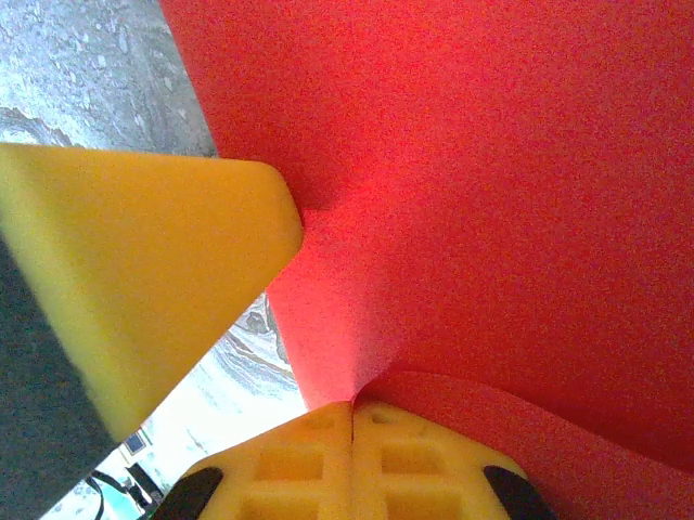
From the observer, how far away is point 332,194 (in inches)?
2.78

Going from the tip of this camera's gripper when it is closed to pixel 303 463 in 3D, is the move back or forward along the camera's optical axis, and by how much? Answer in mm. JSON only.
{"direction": "back", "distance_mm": 22}

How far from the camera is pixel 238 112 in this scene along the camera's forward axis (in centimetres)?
7.9

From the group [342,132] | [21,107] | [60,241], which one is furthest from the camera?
[21,107]

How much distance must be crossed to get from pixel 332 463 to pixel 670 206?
55mm

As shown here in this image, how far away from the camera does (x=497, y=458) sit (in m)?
0.065

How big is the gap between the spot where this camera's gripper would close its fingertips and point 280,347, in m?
0.027

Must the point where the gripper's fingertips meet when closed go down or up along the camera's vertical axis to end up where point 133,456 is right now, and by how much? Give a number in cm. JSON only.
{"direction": "down", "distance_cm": 10.5}

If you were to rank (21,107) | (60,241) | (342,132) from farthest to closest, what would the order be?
(21,107) → (342,132) → (60,241)

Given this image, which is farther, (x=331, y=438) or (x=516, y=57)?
(x=331, y=438)

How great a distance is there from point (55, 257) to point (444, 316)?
0.051 metres

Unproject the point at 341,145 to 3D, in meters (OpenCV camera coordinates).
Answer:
(-0.001, -0.018, 0.065)

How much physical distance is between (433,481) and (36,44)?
0.165 meters

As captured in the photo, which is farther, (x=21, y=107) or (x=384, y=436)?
(x=21, y=107)

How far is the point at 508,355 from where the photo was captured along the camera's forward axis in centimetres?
6.0

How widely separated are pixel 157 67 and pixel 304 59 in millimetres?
46

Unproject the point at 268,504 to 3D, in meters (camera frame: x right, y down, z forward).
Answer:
(-0.011, 0.034, 0.058)

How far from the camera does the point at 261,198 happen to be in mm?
66

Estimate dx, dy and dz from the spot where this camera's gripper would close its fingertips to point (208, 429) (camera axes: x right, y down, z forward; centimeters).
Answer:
(-6.3, 3.9, 9.2)

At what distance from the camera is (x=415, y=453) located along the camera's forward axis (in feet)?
0.233

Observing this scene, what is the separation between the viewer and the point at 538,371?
0.058 metres

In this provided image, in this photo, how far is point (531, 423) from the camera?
60mm

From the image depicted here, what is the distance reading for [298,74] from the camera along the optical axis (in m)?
0.065

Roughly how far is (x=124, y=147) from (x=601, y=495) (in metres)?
0.134

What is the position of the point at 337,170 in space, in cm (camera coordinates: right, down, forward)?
(-0.2, -1.4, 6.8)
